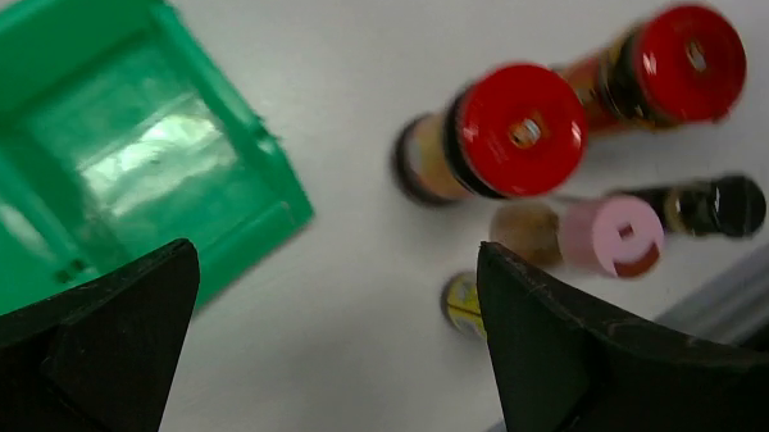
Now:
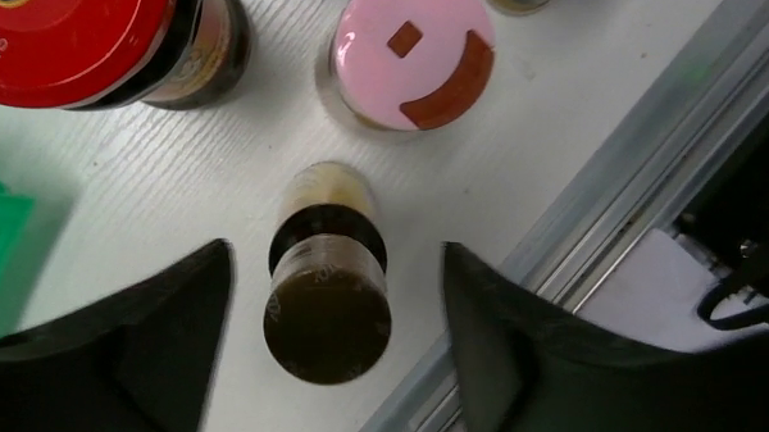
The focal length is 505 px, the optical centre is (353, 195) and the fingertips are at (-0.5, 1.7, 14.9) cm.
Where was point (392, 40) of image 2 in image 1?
[620, 228]
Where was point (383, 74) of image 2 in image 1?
[611, 241]
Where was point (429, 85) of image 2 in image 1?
[629, 257]
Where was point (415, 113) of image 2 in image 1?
[618, 267]
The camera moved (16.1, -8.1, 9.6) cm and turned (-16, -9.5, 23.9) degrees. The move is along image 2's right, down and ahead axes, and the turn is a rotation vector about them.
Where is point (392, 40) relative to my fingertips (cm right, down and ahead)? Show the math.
Same point in image 1: (620, 228)
Lens distortion: small
Without the rotation = (620, 228) rotated by (16, 9.5, -23.9) degrees = (713, -67)
Disparity in x = 713 - 392 = 321 px
Pixels from centre = 713 - 353 = 360 px
Depth = (focal length * move right - pixels from centre * move ahead) / disparity = (505 * 16.1 - 360 * 9.6) / 321 = (8130.5 - 3456) / 321 = 4674.5 / 321 = 14.6 cm
Right of the camera = (x - centre x) * depth / focal length = (392 - 353) * 14.6 / 505 = 1.1 cm
Down from the camera = (y - centre y) * depth / focal length = (40 - 195) * 14.6 / 505 = -4.5 cm
Offset = (right, down, depth) - fingertips = (1.1, -4.5, 14.6) - (-0.5, 1.7, 14.9) = (1.6, -6.2, -0.3) cm
Would the fingertips close on that exact spot? no
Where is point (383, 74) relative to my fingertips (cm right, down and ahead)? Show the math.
Same point in image 1: (611, 241)
Lens distortion: small
Without the rotation = (611, 241) rotated by (16, 9.5, -23.9) degrees = (706, -47)
Disparity in x = 706 - 383 = 323 px
Pixels from centre = 706 - 353 = 353 px
Depth = (focal length * move right - pixels from centre * move ahead) / disparity = (505 * 16.1 - 353 * 9.6) / 323 = (8130.5 - 3388.8) / 323 = 4741.7 / 323 = 14.7 cm
Right of the camera = (x - centre x) * depth / focal length = (383 - 353) * 14.7 / 505 = 0.9 cm
Down from the camera = (y - centre y) * depth / focal length = (74 - 195) * 14.7 / 505 = -3.5 cm
Offset = (right, down, depth) - fingertips = (0.9, -3.5, 14.7) - (-0.5, 1.7, 14.9) = (1.4, -5.2, -0.2) cm
Would the fingertips close on that exact spot? no
